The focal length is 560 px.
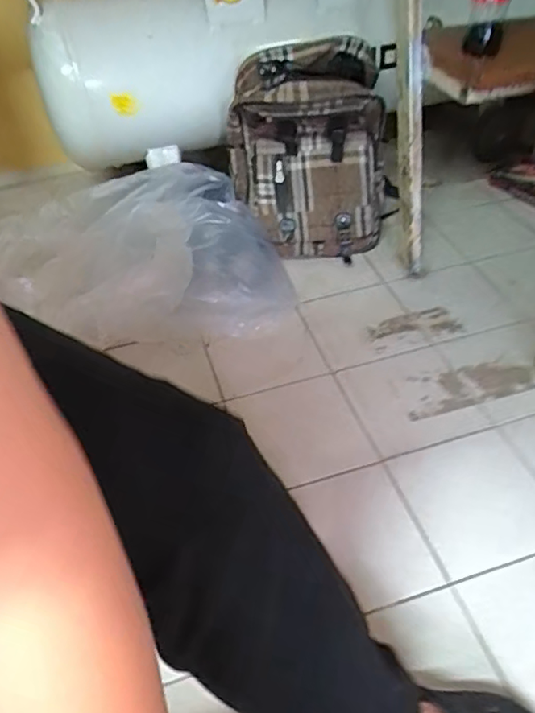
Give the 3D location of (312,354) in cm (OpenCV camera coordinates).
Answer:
(8.1, -0.4, 100.4)

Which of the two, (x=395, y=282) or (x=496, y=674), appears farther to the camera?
(x=395, y=282)

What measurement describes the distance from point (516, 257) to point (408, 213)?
0.24 m

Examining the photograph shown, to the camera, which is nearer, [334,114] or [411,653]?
[411,653]

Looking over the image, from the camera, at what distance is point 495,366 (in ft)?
3.10

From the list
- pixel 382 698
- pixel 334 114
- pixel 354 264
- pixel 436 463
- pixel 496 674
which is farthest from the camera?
pixel 354 264

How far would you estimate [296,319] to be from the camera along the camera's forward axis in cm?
105.2

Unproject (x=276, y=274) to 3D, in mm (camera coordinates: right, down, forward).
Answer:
(18, -158, 1063)

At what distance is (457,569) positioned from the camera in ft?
2.35

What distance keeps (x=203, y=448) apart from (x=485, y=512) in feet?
1.97

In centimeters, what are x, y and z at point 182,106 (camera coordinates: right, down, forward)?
(-18.3, -54.0, 120.1)

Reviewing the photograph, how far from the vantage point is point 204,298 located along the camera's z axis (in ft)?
3.17

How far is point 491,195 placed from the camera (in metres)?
1.28

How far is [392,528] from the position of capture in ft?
2.50

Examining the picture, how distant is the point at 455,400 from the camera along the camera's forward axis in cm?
90.7

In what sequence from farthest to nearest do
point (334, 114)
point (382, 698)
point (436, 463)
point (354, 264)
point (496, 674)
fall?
point (354, 264) > point (334, 114) > point (436, 463) > point (496, 674) > point (382, 698)

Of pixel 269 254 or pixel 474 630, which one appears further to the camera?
pixel 269 254

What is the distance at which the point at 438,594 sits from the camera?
0.70m

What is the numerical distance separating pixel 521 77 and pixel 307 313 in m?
0.51

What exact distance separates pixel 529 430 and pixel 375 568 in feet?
1.09

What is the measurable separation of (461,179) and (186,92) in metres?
0.67

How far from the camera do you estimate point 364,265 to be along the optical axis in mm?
1198

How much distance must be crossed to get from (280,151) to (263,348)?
42.2 cm
